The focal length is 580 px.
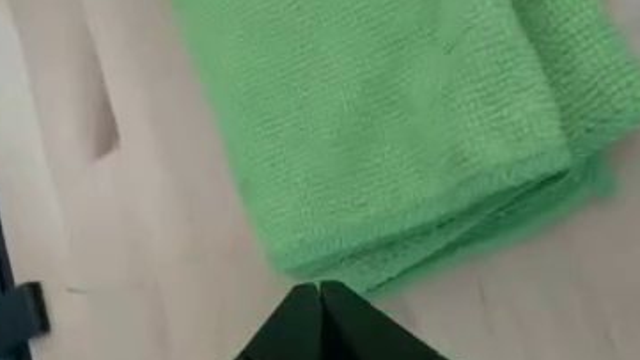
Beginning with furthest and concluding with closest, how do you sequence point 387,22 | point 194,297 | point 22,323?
point 22,323, point 194,297, point 387,22

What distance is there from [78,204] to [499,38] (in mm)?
184

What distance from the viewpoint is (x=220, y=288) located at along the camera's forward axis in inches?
8.14

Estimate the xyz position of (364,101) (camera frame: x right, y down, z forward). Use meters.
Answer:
(0.012, -0.022, 0.166)

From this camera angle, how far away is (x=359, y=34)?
0.17 m

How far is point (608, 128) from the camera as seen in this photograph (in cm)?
13.9

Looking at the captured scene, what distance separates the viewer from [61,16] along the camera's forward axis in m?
0.25

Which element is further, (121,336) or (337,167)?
(121,336)

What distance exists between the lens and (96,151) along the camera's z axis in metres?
0.24

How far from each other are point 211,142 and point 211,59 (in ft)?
0.11

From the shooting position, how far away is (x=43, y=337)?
0.831 feet

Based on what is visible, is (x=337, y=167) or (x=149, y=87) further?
(x=149, y=87)

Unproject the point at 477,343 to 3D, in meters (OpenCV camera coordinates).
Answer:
(0.044, 0.046, 0.164)

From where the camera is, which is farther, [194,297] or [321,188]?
[194,297]

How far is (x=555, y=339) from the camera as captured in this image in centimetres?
15.5

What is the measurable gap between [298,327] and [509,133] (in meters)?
0.08

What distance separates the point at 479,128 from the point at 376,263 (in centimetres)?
4.9

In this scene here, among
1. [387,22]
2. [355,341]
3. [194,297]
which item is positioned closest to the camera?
[355,341]

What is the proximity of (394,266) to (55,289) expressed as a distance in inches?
6.55

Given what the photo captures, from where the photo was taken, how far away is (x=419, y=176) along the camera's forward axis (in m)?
0.16

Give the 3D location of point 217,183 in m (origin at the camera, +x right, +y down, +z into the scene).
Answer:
(-0.038, 0.001, 0.208)

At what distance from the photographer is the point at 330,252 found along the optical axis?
16.7 cm

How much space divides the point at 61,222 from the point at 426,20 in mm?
181
